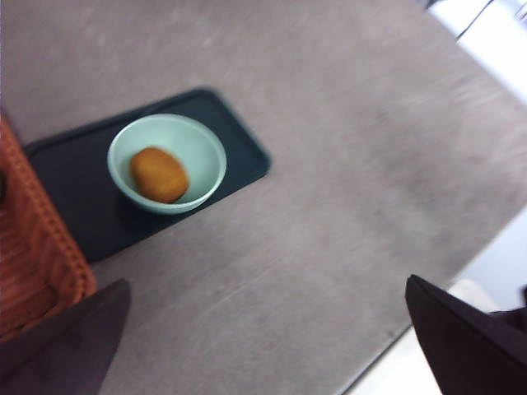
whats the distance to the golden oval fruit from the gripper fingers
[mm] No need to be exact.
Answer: 317mm.
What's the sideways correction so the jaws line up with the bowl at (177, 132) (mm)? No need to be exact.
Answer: 113mm to the left.
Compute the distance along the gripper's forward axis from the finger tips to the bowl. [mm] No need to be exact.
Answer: 348mm.
